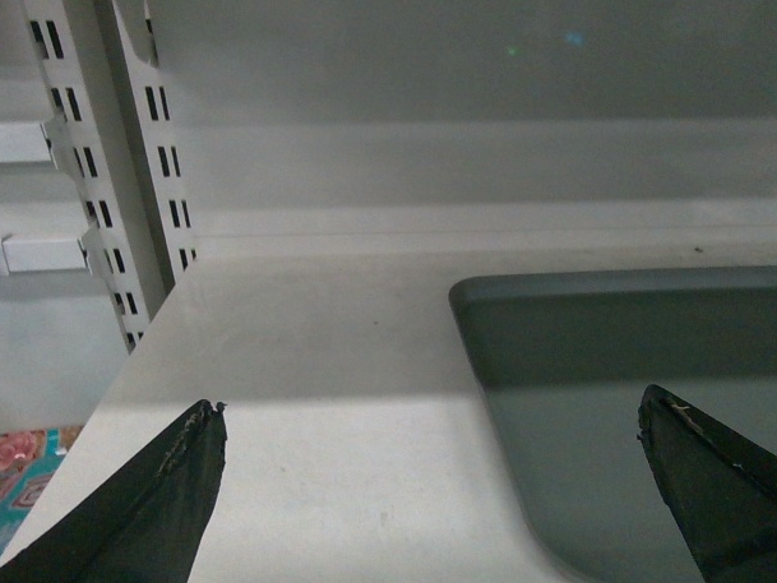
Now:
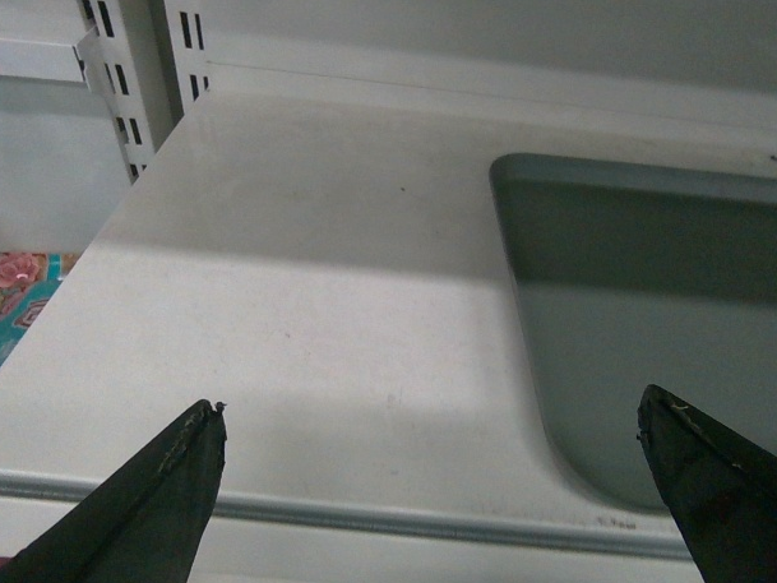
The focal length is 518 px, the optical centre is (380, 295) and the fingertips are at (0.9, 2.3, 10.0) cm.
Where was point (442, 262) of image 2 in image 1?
[417, 382]
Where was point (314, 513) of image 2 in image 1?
out of view
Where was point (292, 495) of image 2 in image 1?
out of view
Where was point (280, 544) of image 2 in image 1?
out of view
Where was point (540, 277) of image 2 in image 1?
[506, 383]
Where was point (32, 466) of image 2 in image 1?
out of view
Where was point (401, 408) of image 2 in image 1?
[394, 524]
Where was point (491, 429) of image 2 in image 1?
[481, 531]
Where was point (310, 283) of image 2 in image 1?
[300, 419]
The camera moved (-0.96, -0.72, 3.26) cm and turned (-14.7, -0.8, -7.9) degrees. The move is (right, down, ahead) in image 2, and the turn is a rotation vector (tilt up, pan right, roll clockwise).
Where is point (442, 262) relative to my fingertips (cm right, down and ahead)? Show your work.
Match in image 1: (417, 382)
Lens distortion: small
Corrected for the turn = (417, 382) rotated by (14.7, 0.8, 7.9) degrees = (421, 253)
Shift in x = 421 − 442 = -21 px
Pixels from centre = 421 − 380 = 41 px
Depth = (focal length × move right − pixels from centre × move ahead) / shift = (518 × (-0.96) − 41 × 3.26) / (-21) = (-497.28 − 133.66) / (-21) = -630.94 / (-21) = 30.0 cm
Right of the camera = (x − centre x) × depth / focal length = (442 − 380) × 30.0 / 518 = 3.6 cm
Down from the camera = (y − centre y) × depth / focal length = (262 − 295) × 30.0 / 518 = -1.9 cm
Offset = (right, down, depth) − fingertips = (3.6, -1.9, 30.0) − (0.9, 2.3, 10.0) = (2.7, -4.2, 20.0) cm
Is that point where the fingertips would close? no
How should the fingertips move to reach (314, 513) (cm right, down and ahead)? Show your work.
Match in image 1: out of view, so can't triangulate
Estimated depth ≈ 19.6 cm
Right of the camera = (x − centre x) × depth / focal length = (314 − 380) × 19.6 / 518 = -2.5 cm
Down from the camera = (y − centre y) × depth / focal length = (513 − 295) × 19.6 / 518 = 8.2 cm
Offset = (right, down, depth) − fingertips = (-2.5, 8.2, 19.6) − (0.9, 2.3, 10.0) = (-3.4, 5.9, 9.6) cm
Is that point where the fingertips would close? no
